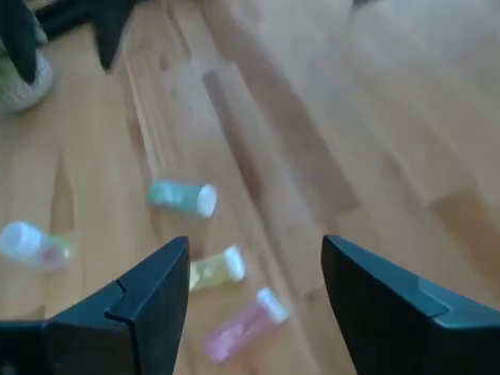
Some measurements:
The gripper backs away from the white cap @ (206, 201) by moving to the right.
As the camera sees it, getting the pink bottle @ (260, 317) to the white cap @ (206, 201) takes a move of 0.05 m left, 0.09 m up and 0.05 m forward.
